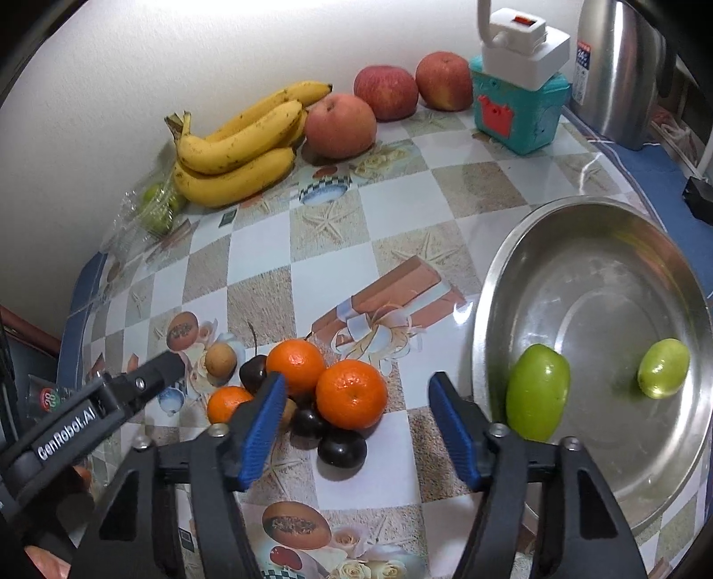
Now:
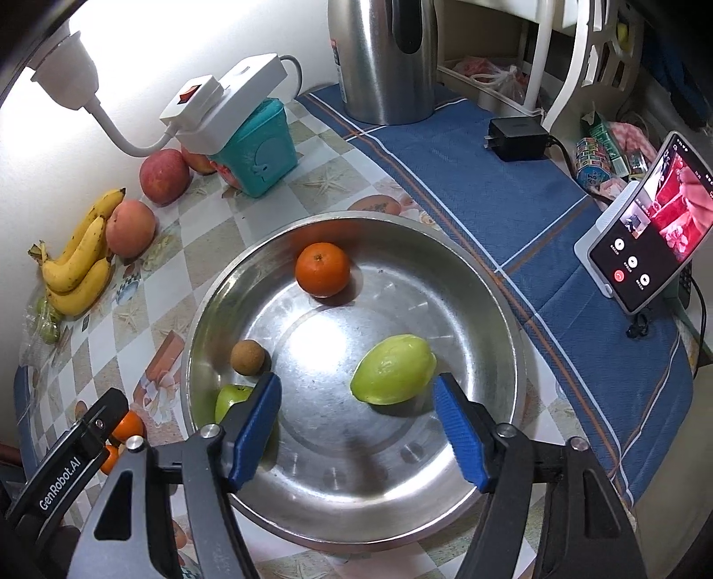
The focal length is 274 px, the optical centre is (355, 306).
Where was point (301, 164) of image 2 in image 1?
[554, 143]
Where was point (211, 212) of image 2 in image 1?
[460, 147]
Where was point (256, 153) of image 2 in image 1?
[544, 113]
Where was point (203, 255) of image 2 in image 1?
[464, 186]
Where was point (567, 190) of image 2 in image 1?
out of view
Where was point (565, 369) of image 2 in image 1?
out of view
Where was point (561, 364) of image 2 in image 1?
out of view
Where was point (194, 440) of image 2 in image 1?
on the gripper
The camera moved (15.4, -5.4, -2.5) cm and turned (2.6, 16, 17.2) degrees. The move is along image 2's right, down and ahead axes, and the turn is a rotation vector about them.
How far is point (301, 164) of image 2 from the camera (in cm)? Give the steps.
Match in image 1: (554, 143)
Lens distortion: too large to triangulate
Depth by eye ~ 27.3 cm
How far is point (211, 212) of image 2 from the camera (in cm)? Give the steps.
Match in image 1: (460, 147)
Lens distortion: too large to triangulate
Depth by eye ~ 26.5 cm
